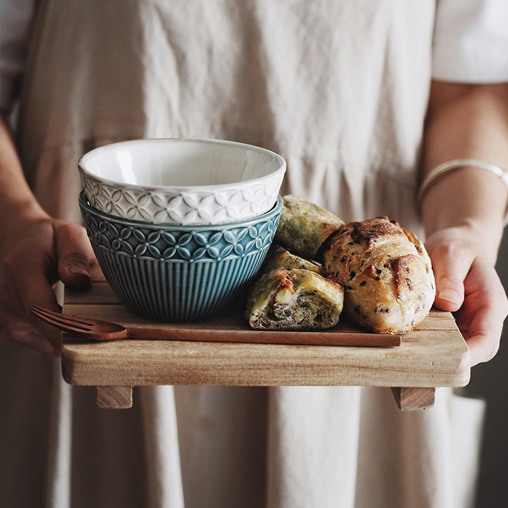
1. What depth does the camera see the teal ceramic bowl located at column 178, row 261 at? (Unit: centimeters)
around 48.0 cm
2. How far into the scene is the crusty bread loaf located at column 381, row 274, counting from the camera? (Unit: centimeters)
around 49.4 cm
3. What's the range from the camera to point column 329, row 291? (Unit: centimeters)
around 49.1 cm
4. Roughly how far is point column 174, row 355 from the crusty bread loaf located at column 381, row 274 in the actual scene? (Unit: centimeters)
around 13.1 cm
5. From this vantage point, how far off is the wooden serving tray? (Unit: centimeters)
around 47.4 cm
6. Estimate the distance between the camera and the wooden fork. (Unit: centimeters)
around 48.7 cm
7. What's the distance between the teal ceramic bowl located at column 178, row 261 and the wooden serving tray located at column 258, row 360? (Unit: centimeters)
around 7.4 cm
